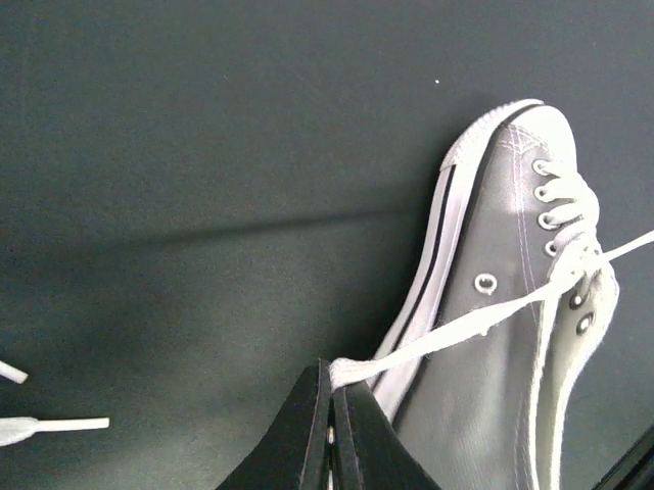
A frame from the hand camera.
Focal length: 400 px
How far into the scene is pixel (190, 350), counting from the camera? Answer in inches.
Answer: 5
Depth to pixel (160, 157), please. Answer in inches.
Answer: 6
Which object lies further away from the lens, pixel (28, 141) or pixel (322, 46)?
Answer: pixel (322, 46)
How far does pixel (92, 92) lie from the point of view of this shot? Answer in inches.
Answer: 5
Distance of pixel (457, 114) from the lens? Answer in inches.
Answer: 9
How far is pixel (199, 174) from me, looking through this camera? Answer in inches.
Answer: 6
how far between pixel (199, 174) and pixel (28, 141)
Answer in inches.
Answer: 2
